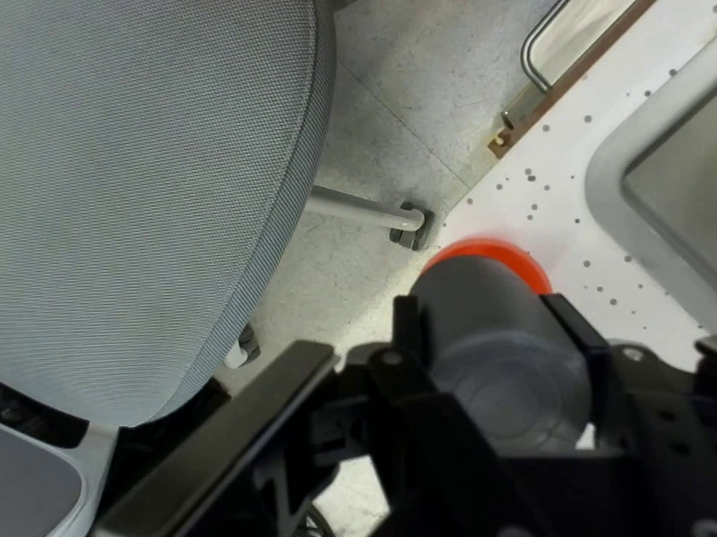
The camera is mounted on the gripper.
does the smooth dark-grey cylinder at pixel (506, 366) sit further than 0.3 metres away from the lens no
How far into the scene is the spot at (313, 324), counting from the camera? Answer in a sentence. The distance between the lens and the spot at (313, 324) is 0.918 metres.
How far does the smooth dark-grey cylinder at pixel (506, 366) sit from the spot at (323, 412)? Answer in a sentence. A straight line from the spot at (323, 412) to the smooth dark-grey cylinder at pixel (506, 366) would be 0.046 metres long.
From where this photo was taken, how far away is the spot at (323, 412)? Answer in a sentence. From where the picture was taken, the spot at (323, 412) is about 0.113 metres away.
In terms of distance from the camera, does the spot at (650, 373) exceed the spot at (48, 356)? no
